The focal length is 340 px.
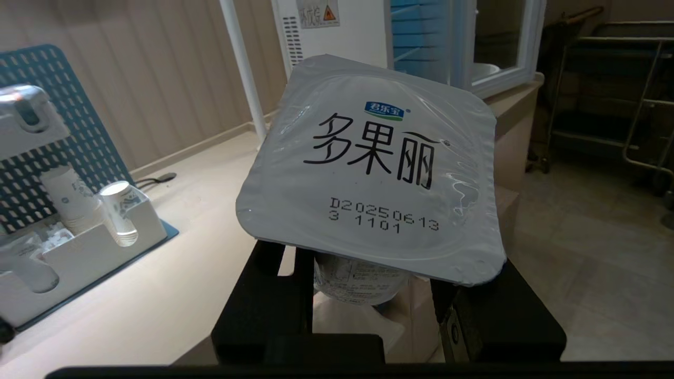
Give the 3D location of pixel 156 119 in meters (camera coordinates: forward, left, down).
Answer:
(1.004, 0.536, -0.210)

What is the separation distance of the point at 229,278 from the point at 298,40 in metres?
0.63

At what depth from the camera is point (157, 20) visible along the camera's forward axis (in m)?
0.93

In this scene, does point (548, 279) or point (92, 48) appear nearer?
point (92, 48)

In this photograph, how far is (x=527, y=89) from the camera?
1187 millimetres

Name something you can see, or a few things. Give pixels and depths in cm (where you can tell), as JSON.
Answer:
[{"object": "white mini fridge", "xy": [316, 36], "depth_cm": 84.9}, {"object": "sealed cup", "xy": [368, 163]}]

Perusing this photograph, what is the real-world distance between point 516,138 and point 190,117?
1.22 meters

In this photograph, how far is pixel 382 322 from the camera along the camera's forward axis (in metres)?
0.99

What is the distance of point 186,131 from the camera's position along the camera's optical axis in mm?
1076

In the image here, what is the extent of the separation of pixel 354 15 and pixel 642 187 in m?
2.29

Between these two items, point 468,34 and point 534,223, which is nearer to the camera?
point 468,34

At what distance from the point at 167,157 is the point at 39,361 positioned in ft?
2.17

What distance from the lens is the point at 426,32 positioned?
1010 mm

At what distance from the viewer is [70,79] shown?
2.135ft

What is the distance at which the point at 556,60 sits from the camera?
2.02m

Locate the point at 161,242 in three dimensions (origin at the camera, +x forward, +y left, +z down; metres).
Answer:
(0.717, 0.370, 0.108)

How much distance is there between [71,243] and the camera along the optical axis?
1.944 ft

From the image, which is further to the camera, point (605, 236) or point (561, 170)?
point (561, 170)
